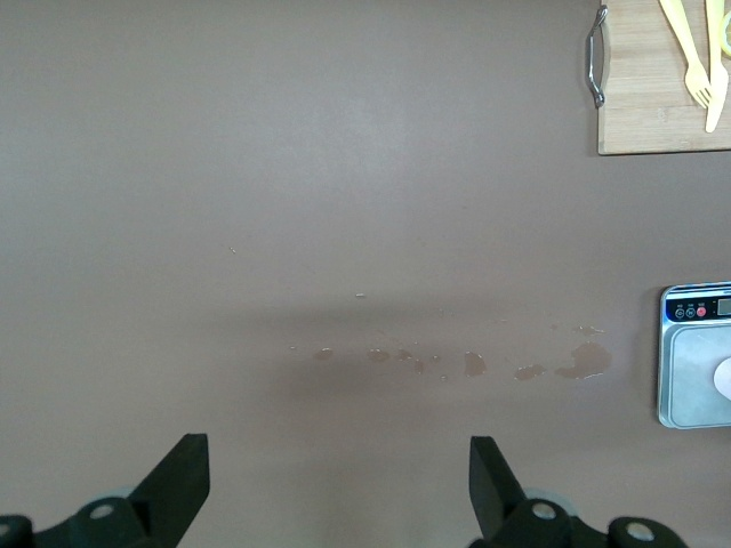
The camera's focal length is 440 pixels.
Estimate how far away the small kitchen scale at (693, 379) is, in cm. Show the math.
Physical size ≈ 19.5 cm
Edges: (694, 284), (694, 427)
Size in the image = 427 − 284 = 143 px
Distance from the camera = focal length × physical size ÷ size in the image = 440 × 19.5 ÷ 143 = 60.0 cm
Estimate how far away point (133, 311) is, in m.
0.59
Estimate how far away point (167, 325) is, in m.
0.60
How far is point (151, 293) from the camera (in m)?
0.59
